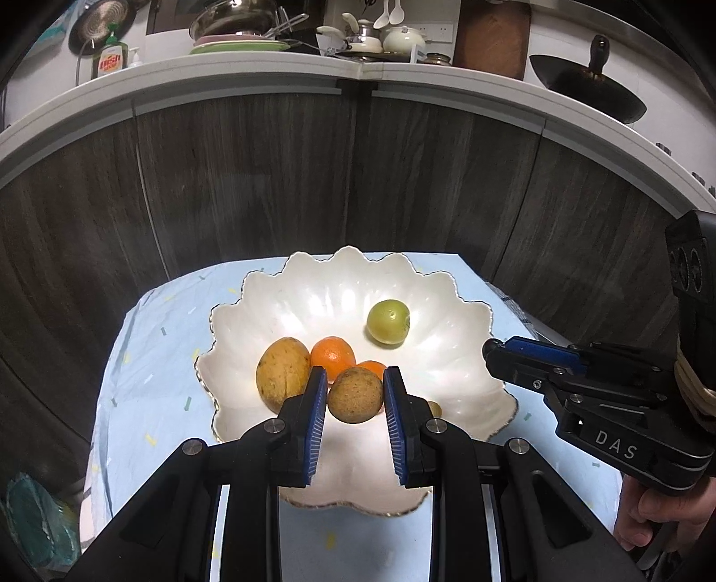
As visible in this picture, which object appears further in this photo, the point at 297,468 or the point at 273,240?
the point at 273,240

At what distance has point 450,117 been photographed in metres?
0.375

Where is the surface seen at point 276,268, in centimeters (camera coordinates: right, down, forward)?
(-11.9, -5.4, 40.2)

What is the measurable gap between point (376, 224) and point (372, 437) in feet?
1.640

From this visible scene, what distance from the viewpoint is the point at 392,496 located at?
0.507 feet

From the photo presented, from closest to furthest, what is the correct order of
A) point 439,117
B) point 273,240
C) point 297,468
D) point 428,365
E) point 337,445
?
1. point 297,468
2. point 337,445
3. point 428,365
4. point 439,117
5. point 273,240

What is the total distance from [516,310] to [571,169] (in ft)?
0.808

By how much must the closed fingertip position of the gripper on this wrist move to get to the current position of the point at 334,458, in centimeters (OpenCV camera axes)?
(-1.7, 9.5, 7.5)

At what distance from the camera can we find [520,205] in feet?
1.221

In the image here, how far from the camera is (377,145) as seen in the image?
0.509 metres

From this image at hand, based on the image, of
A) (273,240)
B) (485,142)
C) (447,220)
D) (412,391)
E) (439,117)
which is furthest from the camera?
(273,240)

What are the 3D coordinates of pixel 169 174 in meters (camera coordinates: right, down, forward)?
(-0.279, -0.194, 0.309)

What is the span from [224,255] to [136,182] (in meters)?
0.226

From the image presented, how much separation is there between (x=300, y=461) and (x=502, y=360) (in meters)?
0.122

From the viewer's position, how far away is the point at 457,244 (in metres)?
0.496

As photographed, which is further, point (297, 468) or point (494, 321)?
point (494, 321)

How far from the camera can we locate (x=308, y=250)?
0.638m

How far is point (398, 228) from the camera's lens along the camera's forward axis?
58.0 centimetres

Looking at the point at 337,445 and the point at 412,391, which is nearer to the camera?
the point at 337,445

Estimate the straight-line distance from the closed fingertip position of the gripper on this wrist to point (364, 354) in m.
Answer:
0.165

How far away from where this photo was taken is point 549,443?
8.45 inches

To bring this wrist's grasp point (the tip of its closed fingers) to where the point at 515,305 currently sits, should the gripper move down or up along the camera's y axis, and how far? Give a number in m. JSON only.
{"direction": "up", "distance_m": 0.033}

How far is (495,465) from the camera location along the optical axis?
63 mm

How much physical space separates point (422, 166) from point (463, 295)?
263 millimetres

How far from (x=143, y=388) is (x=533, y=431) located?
42.4 cm

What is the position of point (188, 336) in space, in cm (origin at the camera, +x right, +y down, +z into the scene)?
(-20.1, 3.9, 28.7)

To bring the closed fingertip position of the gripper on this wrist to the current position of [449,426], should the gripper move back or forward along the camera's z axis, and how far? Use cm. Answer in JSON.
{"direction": "back", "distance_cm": 5.4}
